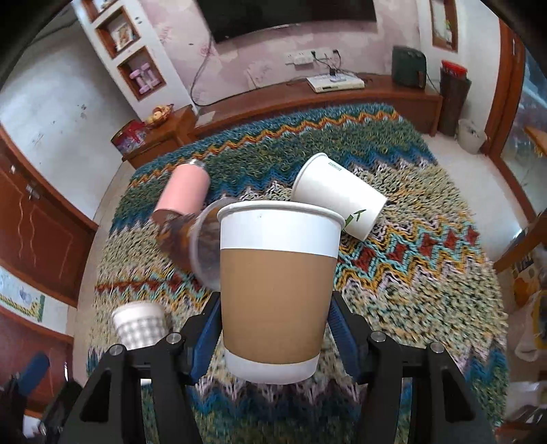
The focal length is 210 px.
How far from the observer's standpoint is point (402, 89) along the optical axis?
0.89 metres

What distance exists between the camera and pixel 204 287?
0.24 metres

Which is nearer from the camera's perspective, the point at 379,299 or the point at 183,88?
the point at 379,299

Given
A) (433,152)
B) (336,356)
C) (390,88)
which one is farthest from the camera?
(433,152)

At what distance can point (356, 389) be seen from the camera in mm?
150

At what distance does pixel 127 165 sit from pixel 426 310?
2.88 meters

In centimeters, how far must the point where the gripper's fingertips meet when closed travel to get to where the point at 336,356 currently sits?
9.9

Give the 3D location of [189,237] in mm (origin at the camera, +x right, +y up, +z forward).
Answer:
(-75, 3, 171)

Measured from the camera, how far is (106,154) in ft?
5.60

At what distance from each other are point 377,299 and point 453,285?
93 millimetres

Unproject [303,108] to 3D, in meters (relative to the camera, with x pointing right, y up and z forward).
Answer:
(0.152, 0.749, 1.010)

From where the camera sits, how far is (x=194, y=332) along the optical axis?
3.09 inches

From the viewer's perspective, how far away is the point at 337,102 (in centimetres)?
97.0

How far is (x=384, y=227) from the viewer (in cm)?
21.9

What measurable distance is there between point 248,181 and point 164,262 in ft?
0.57

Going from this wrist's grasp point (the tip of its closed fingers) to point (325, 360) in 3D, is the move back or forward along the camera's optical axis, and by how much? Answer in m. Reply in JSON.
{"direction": "forward", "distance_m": 0.042}

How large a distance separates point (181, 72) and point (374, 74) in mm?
1372

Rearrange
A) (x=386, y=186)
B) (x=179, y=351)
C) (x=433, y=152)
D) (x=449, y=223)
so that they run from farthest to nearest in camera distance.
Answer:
1. (x=433, y=152)
2. (x=386, y=186)
3. (x=449, y=223)
4. (x=179, y=351)

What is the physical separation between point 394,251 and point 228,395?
0.23 meters

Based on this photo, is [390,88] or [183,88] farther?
[183,88]

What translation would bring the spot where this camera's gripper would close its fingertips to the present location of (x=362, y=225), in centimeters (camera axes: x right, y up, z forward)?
(7.7, 5.1, 5.4)

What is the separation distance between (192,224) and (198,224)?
19 millimetres

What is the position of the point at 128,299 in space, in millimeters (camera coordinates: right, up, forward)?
(-235, -92, 264)

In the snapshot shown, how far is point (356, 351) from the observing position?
67 millimetres

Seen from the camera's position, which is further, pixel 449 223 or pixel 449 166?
pixel 449 166

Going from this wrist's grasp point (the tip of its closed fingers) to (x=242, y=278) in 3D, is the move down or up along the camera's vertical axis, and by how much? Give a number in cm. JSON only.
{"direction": "up", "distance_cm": 2.1}

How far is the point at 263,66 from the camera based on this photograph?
1067mm
